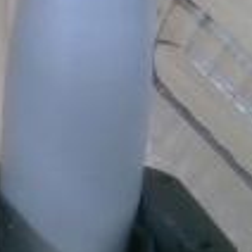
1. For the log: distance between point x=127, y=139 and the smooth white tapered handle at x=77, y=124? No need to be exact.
9 mm
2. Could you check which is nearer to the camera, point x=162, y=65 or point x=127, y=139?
point x=127, y=139
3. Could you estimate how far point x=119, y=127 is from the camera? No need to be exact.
84 mm
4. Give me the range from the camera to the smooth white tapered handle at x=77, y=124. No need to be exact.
81 mm
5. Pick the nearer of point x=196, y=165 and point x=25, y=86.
point x=25, y=86
